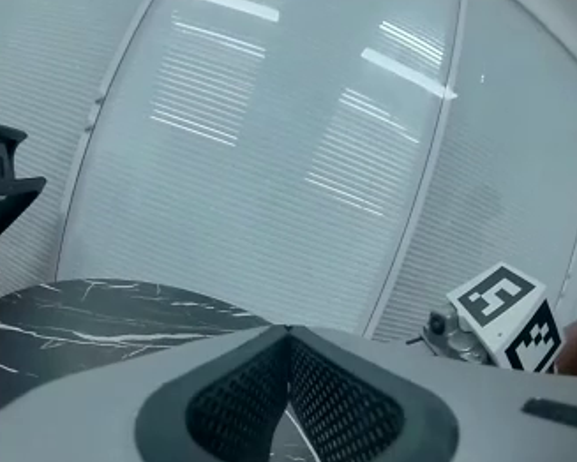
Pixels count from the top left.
### Give the depth of pixel (73, 50) relative to the camera.
[A] 63.3cm
[B] 30.0cm
[C] 6.8cm
[D] 14.3cm
A

### distance camera pixel (480, 348)
[A] 31.0cm
[B] 17.3cm
B

### For this image, determine the depth of pixel (272, 94).
[A] 75.2cm
[B] 49.0cm
[C] 115.3cm
[D] 177.0cm
A

### Determine the distance from pixel (408, 2) to pixel (272, 94).
[A] 142.3cm
[B] 68.2cm
[C] 32.7cm
[D] 15.7cm
B

### Estimate how far from the lens pixel (254, 283) is.
[A] 16.1cm
[B] 48.1cm
[C] 83.1cm
[D] 27.9cm
C

